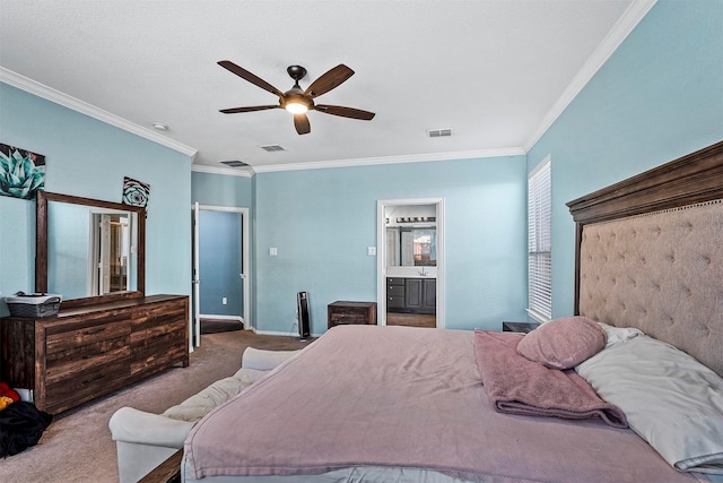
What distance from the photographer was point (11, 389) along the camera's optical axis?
2.43 meters

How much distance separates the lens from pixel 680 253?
1329mm

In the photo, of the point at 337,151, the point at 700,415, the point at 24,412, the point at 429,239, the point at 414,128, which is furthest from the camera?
the point at 429,239

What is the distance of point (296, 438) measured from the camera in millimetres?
1077

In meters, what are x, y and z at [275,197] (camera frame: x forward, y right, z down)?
(5.24, -1.37, -0.70)

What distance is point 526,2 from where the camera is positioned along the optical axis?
1787 mm

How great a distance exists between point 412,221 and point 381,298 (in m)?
2.50

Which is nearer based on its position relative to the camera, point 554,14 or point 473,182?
point 554,14

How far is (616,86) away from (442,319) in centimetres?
332

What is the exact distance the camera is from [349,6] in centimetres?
181

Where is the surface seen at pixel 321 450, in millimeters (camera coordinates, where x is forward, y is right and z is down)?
(1033, -125, 653)

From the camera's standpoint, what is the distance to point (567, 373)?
4.92ft

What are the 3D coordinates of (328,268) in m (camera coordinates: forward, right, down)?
(5.06, -0.51, 0.41)

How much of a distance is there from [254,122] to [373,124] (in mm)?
1255

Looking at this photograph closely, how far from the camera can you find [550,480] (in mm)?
894

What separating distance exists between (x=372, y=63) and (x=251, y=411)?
2.27 m

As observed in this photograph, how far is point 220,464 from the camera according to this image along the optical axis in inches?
41.4

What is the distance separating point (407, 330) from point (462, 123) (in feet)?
7.52

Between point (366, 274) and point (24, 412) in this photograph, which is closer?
point (24, 412)

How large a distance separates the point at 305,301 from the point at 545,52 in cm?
410

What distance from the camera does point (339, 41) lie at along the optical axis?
6.92 feet

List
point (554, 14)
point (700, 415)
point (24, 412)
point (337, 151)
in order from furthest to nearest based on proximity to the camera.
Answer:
point (337, 151)
point (24, 412)
point (554, 14)
point (700, 415)

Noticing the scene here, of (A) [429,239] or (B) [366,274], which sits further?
(A) [429,239]
